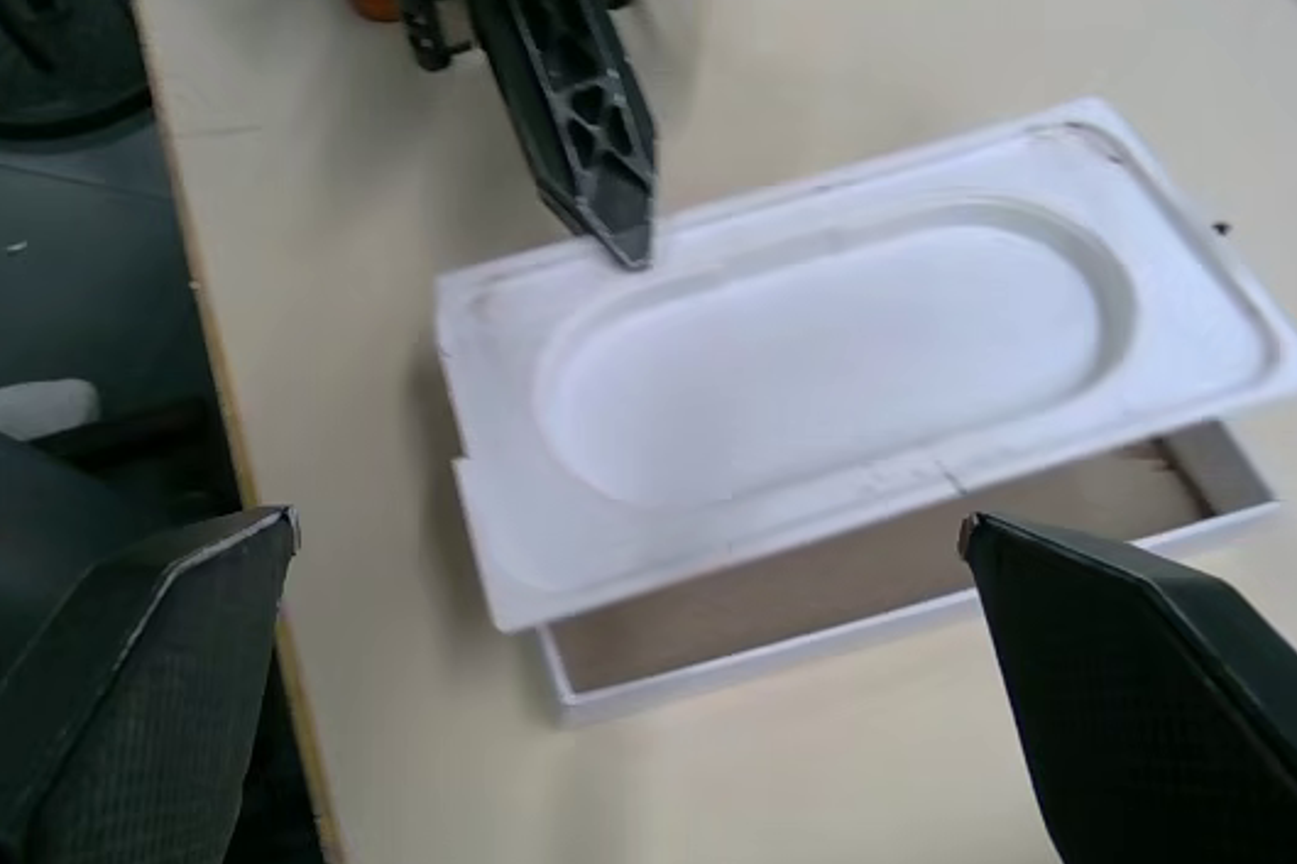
1. The lid at pixel (1046, 228) length?
(A) 30 cm (B) 17 cm (C) 53 cm (D) 10 cm
B
